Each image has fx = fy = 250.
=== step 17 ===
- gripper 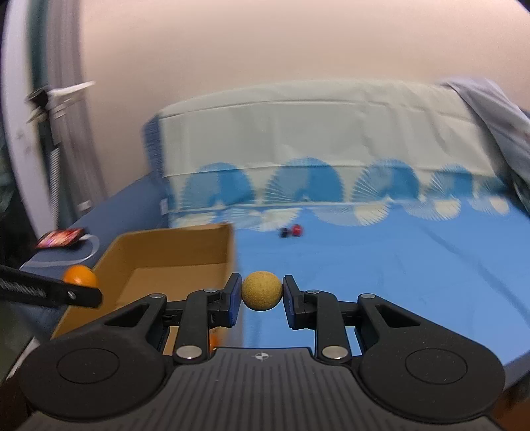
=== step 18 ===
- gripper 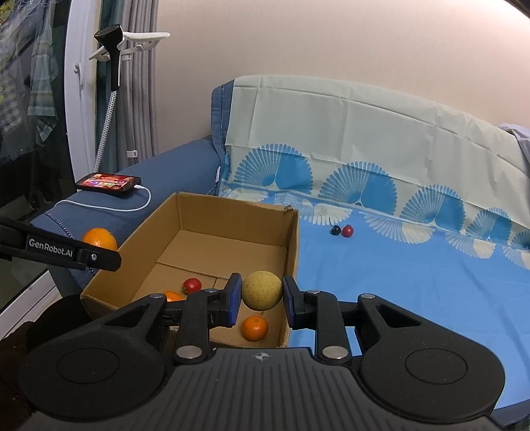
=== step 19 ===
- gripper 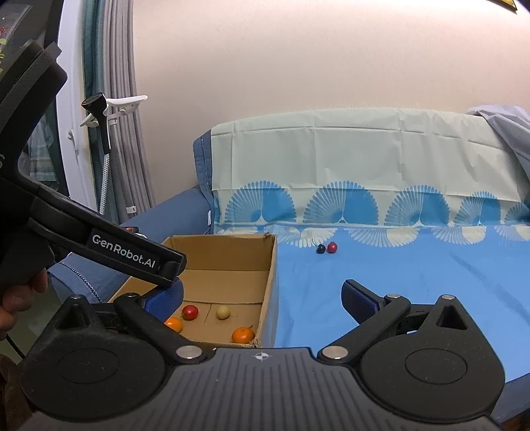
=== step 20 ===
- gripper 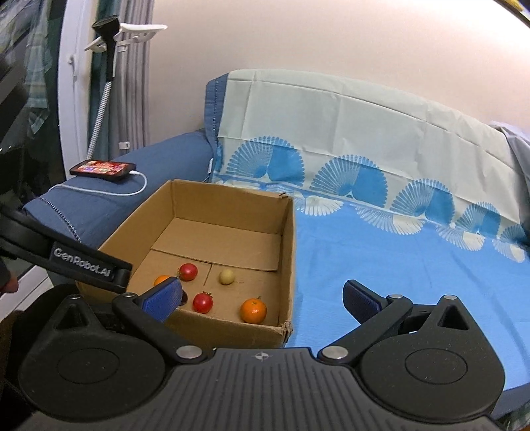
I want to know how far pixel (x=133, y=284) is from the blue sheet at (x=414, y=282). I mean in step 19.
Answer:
Approximately 647 mm.
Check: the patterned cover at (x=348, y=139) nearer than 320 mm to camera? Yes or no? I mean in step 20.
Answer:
no
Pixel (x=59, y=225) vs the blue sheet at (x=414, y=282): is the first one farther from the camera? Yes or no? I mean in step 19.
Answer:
no
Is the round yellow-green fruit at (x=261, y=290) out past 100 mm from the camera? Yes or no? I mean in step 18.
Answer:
yes
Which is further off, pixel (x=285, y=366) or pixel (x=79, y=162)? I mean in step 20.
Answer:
Pixel (x=79, y=162) is farther.
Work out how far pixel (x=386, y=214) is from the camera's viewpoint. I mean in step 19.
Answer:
816 mm.
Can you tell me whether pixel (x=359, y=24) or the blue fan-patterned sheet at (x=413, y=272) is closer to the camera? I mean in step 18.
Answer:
The blue fan-patterned sheet at (x=413, y=272), I think.
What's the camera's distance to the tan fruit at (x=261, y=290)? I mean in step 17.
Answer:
Its depth is about 131 mm.
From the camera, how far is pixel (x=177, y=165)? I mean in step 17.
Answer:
It's roughly 832 mm from the lens.
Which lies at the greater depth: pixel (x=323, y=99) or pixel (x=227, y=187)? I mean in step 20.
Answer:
Probably pixel (x=323, y=99).
